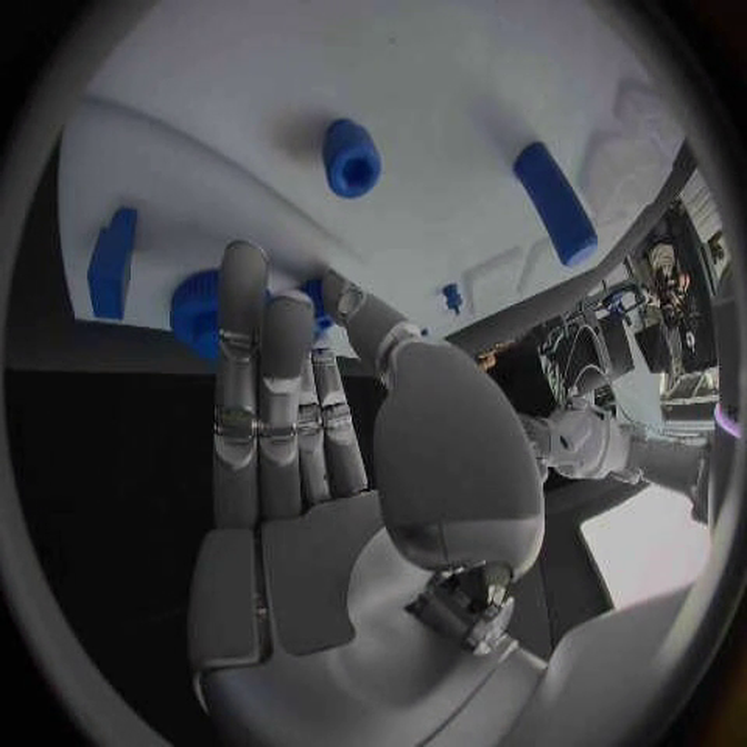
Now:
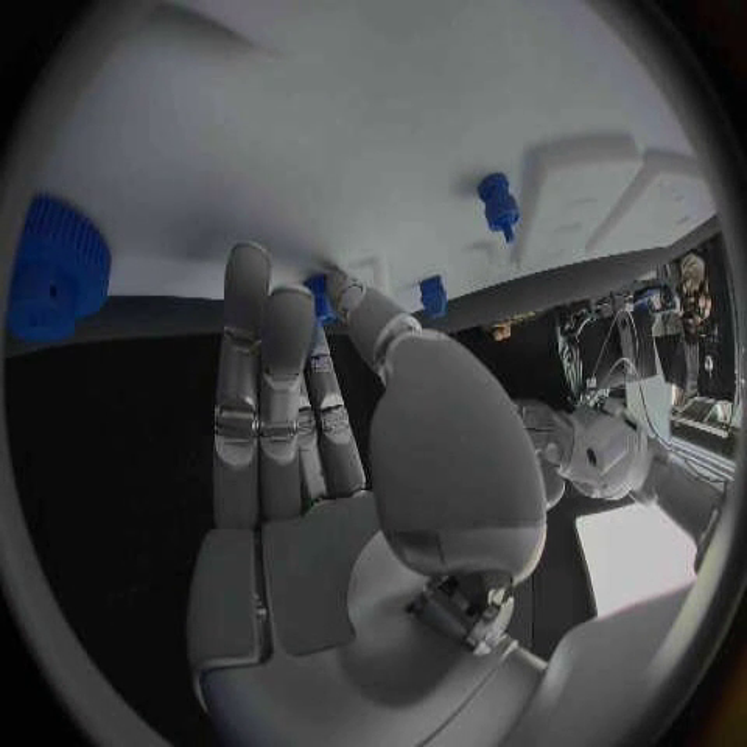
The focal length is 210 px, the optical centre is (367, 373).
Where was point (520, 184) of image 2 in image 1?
[463, 283]
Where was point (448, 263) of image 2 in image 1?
[431, 322]
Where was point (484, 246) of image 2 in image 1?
[451, 310]
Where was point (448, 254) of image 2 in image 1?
[431, 318]
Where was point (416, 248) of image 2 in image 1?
[413, 318]
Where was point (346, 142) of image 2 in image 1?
[391, 287]
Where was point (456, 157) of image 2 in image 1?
[432, 284]
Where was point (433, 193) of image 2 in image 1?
[422, 296]
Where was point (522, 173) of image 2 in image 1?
[463, 279]
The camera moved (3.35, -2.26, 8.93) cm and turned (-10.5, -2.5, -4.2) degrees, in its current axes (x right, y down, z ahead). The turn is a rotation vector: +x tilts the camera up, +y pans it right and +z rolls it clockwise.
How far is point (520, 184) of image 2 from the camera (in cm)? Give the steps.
In image 1: (463, 283)
Lens distortion: too large to triangulate
Depth ≈ 6.0 cm
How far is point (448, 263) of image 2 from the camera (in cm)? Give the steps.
In image 1: (431, 322)
Lens distortion: too large to triangulate
Depth ≈ 13.4 cm
